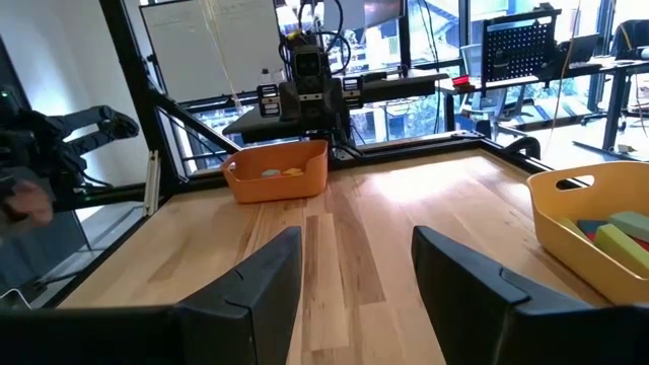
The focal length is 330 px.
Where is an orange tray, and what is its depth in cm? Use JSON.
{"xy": [298, 155], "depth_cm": 72.0}
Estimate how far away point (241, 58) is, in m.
3.01
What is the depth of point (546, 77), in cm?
216.8
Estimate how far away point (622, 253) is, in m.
0.31
